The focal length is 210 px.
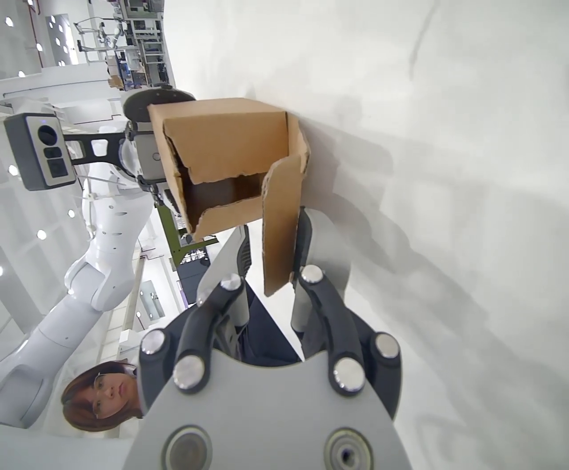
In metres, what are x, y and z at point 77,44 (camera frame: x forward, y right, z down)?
(3.686, -3.958, -3.518)

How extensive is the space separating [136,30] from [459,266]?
18.118ft

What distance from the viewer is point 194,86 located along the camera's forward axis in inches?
14.40

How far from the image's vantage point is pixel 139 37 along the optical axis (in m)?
3.599

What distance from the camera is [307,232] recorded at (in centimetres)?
9.8

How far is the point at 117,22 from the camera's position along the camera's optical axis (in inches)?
133.14

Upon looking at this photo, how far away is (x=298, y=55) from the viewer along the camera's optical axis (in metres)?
0.115

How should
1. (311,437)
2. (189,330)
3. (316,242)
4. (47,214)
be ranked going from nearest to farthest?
(311,437) < (189,330) < (316,242) < (47,214)

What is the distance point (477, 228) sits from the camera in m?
0.062

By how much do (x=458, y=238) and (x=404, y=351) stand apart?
2.89 inches

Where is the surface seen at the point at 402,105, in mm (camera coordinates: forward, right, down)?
(73, 44, -42)

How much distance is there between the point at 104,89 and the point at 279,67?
601.0 centimetres

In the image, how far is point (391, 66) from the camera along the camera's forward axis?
0.237 ft

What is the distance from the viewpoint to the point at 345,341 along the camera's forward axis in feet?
0.207

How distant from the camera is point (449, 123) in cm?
6.1

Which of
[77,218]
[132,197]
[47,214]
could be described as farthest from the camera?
[77,218]

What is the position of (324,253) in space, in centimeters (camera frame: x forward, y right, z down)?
(9.1, 1.9, 1.3)

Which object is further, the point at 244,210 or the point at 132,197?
the point at 132,197

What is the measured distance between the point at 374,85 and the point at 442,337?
106 millimetres

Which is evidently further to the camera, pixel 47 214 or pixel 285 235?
pixel 47 214

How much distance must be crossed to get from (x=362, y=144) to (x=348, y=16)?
0.168 feet

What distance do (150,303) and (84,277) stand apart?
6.173 m

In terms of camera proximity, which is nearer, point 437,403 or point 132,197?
point 437,403
